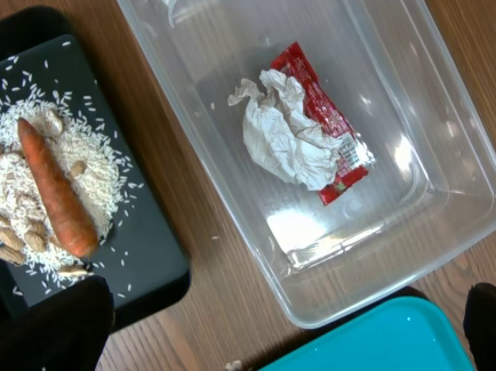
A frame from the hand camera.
gripper approach offset of the red wrapper near (290, 63) - 239 millimeters
in-plane offset from the tool axis to the red wrapper near (290, 63) - Right by 0 millimeters / up by 14 millimeters
sideways and up-down end effector shift to the black tray near (31, 35) - Left by 226 millimeters / up by 34 millimeters
forward end effector travel left to the carrot near (72, 223) - 190 millimeters
depth to the black tray near (31, 35) - 320 millimeters
fingertip-to-carrot near (72, 223) lateral offset - Left by 186 millimeters
